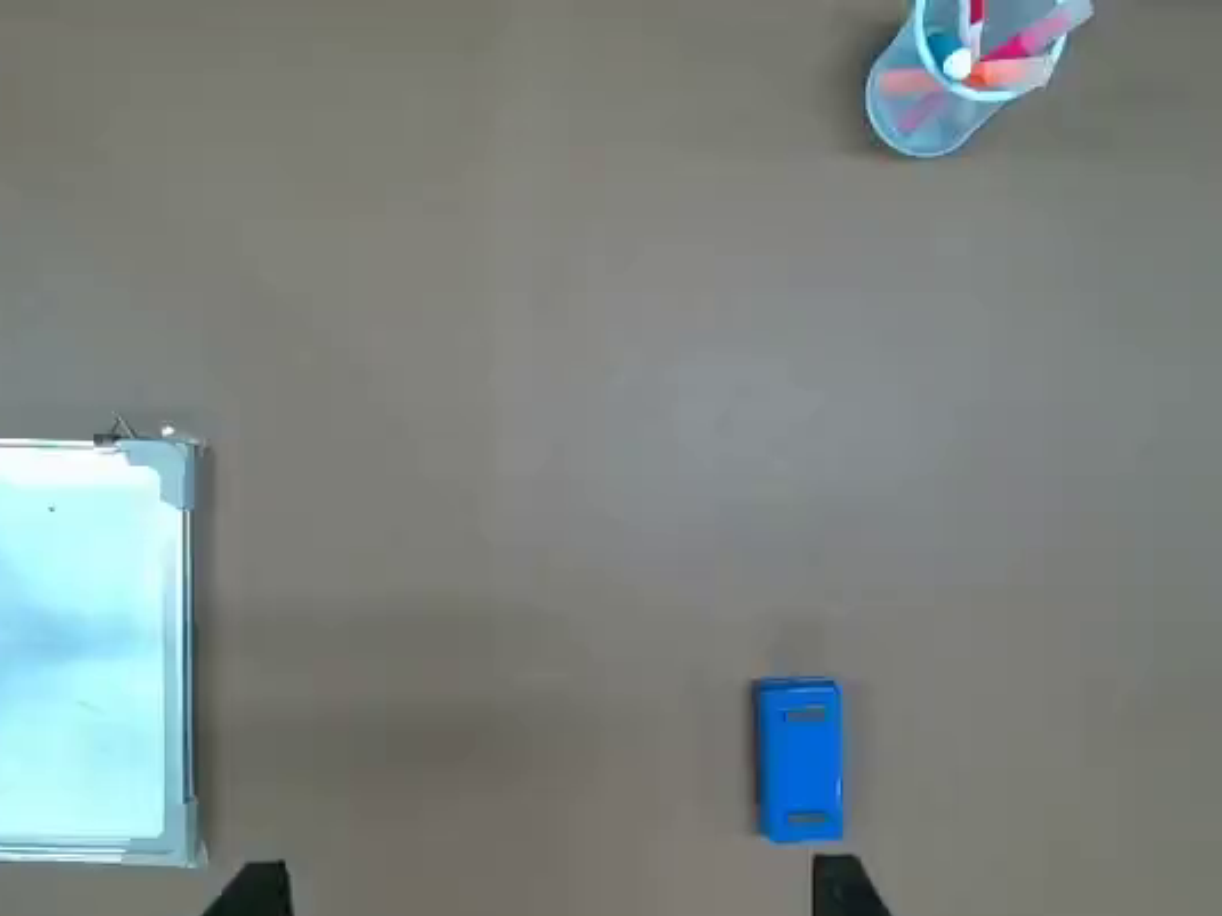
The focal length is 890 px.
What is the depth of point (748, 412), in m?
0.615
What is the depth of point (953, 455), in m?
0.618
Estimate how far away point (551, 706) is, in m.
0.625
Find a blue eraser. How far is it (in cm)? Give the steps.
Position in the image: (800, 709)
Edges: (797, 680), (802, 840)
Size in the image = √((802 − 797)² + (840 − 680)²) = 160 px
Real size ≈ 11.0 cm
Distance = focal length × real size / size in the image = 890 × 11.0 / 160 = 61.2 cm
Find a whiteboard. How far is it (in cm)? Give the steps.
Position in the image: (35, 599)
Edges: (36, 442), (36, 857)
Size in the image = 857 − 442 = 415 px
Real size ≈ 29.1 cm
Distance = focal length × real size / size in the image = 890 × 29.1 / 415 = 62.4 cm
